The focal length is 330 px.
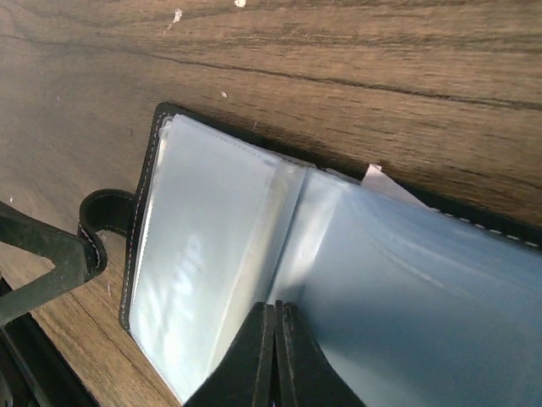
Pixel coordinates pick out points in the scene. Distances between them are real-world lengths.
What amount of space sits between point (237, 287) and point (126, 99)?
10.4 centimetres

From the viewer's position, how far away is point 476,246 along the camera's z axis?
6.6 centimetres

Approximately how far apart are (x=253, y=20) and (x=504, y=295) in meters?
0.101

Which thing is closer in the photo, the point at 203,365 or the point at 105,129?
the point at 203,365

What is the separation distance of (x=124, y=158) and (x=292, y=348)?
0.404ft

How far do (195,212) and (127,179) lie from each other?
58 millimetres

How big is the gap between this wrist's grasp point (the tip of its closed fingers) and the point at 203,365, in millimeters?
38

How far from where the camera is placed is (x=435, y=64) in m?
0.075

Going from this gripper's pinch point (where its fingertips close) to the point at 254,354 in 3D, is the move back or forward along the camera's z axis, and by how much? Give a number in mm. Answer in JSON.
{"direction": "back", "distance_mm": 31}

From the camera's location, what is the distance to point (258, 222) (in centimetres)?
9.4

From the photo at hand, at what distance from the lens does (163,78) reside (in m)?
0.134

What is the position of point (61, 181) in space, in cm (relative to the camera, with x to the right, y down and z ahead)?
(-12.4, -1.3, 19.5)

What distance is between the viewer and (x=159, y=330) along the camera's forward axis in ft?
0.421

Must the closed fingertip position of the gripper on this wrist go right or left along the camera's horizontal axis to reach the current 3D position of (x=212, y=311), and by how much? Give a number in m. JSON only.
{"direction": "left", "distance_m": 0.020}

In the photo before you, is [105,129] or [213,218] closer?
[213,218]

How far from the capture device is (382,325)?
7.7 cm

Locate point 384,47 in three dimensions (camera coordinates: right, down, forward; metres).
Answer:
(0.029, -0.039, 0.081)

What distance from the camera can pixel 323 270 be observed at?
8.6cm

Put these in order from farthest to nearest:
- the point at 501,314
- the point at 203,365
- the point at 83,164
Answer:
1. the point at 83,164
2. the point at 203,365
3. the point at 501,314

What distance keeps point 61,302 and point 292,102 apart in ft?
0.633

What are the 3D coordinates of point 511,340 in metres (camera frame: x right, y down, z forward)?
(0.047, 0.026, 0.063)

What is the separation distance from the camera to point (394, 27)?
0.080m

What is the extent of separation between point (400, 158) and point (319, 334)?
5.0 cm

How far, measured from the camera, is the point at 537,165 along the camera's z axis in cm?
6.5

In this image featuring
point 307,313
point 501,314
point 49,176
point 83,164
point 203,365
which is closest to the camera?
point 501,314

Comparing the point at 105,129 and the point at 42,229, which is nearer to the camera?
the point at 42,229

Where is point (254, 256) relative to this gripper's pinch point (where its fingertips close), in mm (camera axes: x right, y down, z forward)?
(-6, -19, 1)
